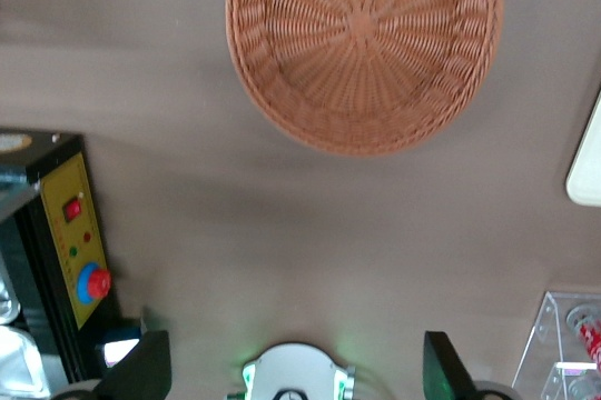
Q1. Relative to my fingertips, how far to the side is the reddish-brown wicker basket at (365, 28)? No need to be exact. Say it as you would aloud.
A1. Five centimetres to the right

Q2. Vertically, in the gripper's view, how far is the reddish-brown wicker basket from the jaws' center line? No need to be exact. Say it as you would aloud.
A2. Nineteen centimetres up

Q3. Along the viewing direction, how far away is the reddish-brown wicker basket? No need to be exact. Say it as you would aloud.
A3. Fifty centimetres

